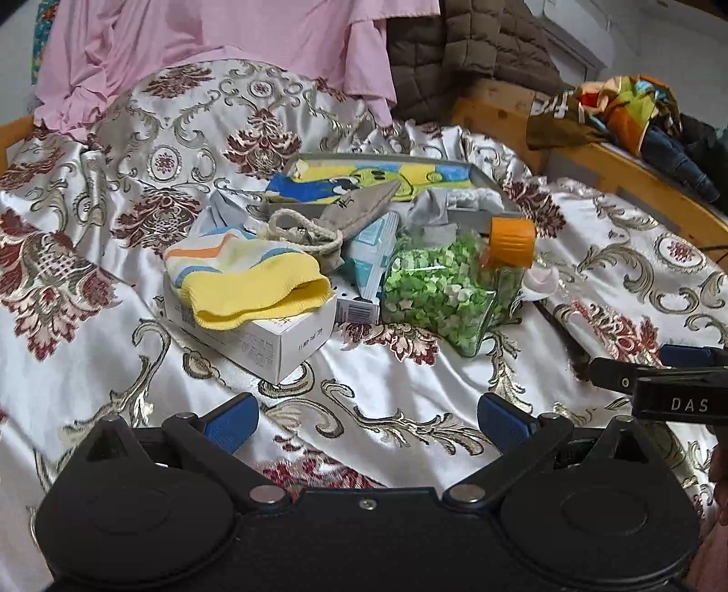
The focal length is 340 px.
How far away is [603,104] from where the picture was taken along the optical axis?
1.450ft

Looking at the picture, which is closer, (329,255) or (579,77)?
(329,255)

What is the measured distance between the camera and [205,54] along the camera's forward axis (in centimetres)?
58.5

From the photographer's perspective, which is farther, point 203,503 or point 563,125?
point 563,125

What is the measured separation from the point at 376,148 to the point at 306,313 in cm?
54.1

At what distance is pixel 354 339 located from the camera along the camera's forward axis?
0.279 meters

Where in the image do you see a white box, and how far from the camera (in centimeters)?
[272,342], 20.8 centimeters

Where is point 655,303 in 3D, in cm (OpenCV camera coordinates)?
(36.6, -1.4, 31.9)

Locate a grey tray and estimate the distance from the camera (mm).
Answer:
[482,216], 418 mm

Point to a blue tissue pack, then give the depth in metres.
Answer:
(373, 259), 0.285 metres

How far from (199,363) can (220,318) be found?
1.23 inches

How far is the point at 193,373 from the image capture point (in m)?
0.178

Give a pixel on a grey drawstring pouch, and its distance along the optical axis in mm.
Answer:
(336, 218), 278 mm

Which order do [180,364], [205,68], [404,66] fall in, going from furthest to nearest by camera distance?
[404,66] > [205,68] > [180,364]

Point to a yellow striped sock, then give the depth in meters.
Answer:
(245, 278), 0.217 meters

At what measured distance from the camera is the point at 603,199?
0.405 metres

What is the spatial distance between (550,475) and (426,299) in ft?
0.791

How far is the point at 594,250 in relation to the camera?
39.1 centimetres

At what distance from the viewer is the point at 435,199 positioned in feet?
1.175

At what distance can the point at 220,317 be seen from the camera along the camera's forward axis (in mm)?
196

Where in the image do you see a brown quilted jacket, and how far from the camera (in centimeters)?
[478, 41], 58.1 centimeters

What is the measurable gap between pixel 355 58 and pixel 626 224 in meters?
0.735

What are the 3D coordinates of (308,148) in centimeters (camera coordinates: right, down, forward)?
(-11.9, -33.0, 61.4)
